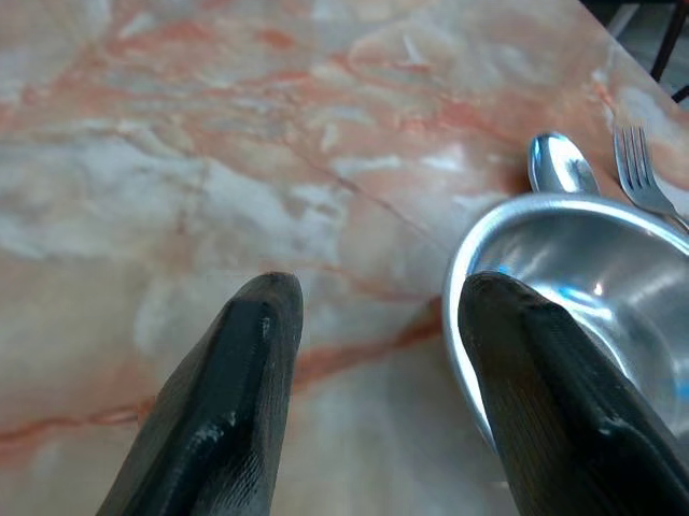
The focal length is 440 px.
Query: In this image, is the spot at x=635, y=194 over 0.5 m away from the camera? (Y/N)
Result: N
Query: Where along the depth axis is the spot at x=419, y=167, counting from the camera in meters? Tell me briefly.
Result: Roughly 0.233 m.
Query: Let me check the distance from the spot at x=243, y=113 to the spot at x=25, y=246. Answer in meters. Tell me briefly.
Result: Estimated: 0.124 m.
